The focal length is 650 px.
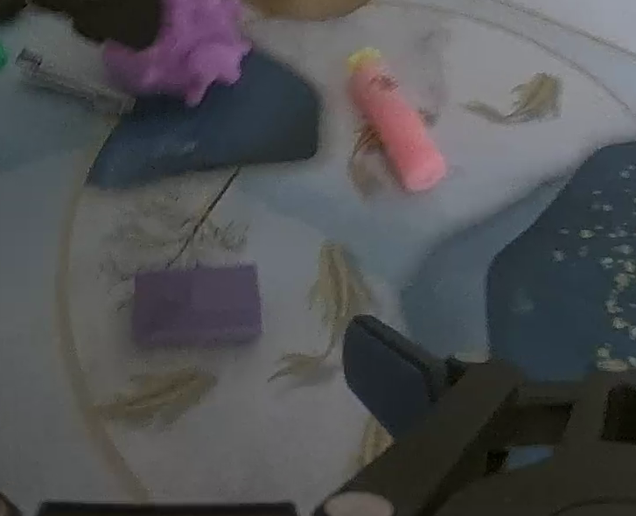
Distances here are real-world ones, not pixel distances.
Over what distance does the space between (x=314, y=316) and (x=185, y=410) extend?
4.9 cm

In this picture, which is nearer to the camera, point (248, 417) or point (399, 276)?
point (248, 417)

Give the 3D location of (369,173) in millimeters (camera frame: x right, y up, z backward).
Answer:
(19, 30, -234)

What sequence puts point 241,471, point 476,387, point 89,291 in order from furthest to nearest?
point 89,291 → point 241,471 → point 476,387

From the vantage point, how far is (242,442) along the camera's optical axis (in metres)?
0.18

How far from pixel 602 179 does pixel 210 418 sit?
0.17 meters

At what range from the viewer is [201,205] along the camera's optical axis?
0.22m

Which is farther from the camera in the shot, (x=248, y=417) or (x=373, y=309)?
(x=373, y=309)

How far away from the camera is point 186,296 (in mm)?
192

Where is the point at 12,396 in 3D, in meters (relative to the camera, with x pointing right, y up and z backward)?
(-0.089, -0.044, -0.177)

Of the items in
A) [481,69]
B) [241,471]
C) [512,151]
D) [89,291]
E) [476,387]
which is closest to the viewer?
[476,387]

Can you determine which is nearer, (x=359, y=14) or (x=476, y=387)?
(x=476, y=387)

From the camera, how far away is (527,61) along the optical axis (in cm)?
27.5

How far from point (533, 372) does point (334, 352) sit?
66mm

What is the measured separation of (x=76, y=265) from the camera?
0.20 m

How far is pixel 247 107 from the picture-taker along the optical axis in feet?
0.80

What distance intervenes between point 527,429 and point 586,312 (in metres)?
0.14

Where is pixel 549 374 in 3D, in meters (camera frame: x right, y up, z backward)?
(0.077, -0.039, -0.203)

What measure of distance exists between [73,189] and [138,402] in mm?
82

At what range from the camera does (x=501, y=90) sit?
263mm

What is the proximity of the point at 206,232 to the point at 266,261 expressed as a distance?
0.02 metres

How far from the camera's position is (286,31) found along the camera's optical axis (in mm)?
267

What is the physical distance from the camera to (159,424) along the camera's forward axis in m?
0.18
